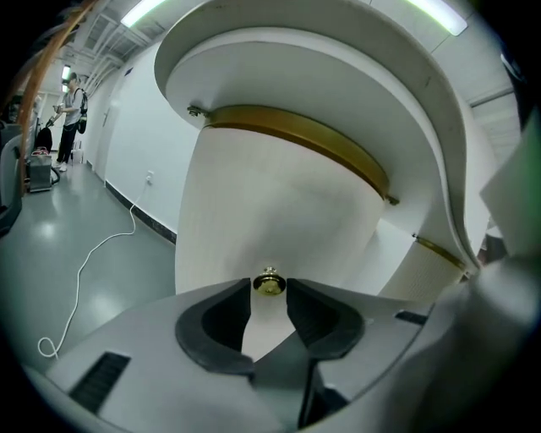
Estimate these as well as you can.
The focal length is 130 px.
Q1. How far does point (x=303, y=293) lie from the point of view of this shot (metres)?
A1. 0.080

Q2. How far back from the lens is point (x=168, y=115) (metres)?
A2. 0.584

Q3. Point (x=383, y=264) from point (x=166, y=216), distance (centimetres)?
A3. 137.5

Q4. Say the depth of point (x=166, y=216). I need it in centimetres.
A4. 83.9

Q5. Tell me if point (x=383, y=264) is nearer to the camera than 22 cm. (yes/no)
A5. no

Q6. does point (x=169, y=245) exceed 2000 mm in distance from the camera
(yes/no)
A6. no

